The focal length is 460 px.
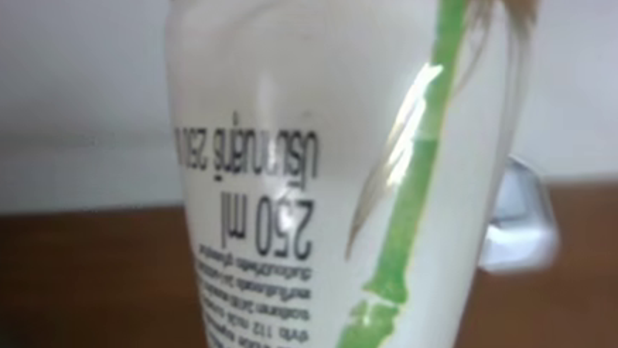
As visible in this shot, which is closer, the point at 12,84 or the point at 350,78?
the point at 350,78

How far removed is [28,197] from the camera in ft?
2.09

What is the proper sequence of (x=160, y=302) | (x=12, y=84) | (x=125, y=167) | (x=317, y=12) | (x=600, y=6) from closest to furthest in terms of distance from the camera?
(x=317, y=12), (x=600, y=6), (x=12, y=84), (x=160, y=302), (x=125, y=167)

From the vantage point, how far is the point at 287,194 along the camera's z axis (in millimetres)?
45

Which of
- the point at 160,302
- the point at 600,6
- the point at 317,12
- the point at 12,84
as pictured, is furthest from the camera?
the point at 160,302

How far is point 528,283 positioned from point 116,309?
0.51 m

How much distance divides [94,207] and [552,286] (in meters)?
0.63

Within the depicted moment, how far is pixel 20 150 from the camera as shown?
57.4 centimetres

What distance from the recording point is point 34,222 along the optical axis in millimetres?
644

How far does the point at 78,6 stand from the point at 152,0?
0.07 metres

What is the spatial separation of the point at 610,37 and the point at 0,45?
2.098ft

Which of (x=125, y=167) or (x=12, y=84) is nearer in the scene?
(x=12, y=84)

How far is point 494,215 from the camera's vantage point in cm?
55.3

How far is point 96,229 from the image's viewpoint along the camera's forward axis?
63.4 cm

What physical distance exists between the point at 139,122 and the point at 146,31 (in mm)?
120

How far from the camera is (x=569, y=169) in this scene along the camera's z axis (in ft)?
2.16

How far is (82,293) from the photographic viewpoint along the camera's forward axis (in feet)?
1.87

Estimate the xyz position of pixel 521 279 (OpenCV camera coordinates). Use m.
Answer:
(0.271, 0.134, 0.567)

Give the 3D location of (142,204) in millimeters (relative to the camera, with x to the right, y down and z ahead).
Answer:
(-236, 44, 658)

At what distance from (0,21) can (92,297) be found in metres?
0.32

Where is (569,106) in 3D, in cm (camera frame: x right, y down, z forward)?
(32.8, -8.4, 56.9)

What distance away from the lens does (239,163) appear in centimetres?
4.6

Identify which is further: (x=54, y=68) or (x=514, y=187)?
(x=514, y=187)
